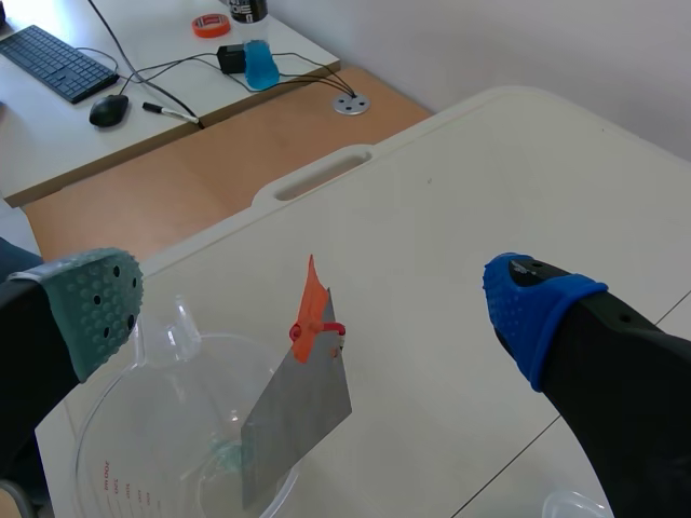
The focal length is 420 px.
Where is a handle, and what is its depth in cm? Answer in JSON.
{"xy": [296, 183], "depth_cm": 39.0}
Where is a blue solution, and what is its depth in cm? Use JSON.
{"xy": [260, 67], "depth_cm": 83.3}
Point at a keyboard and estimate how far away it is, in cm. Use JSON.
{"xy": [61, 67], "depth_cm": 90.9}
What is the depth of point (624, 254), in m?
0.322
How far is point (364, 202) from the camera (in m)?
0.363
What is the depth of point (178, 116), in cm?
80.3
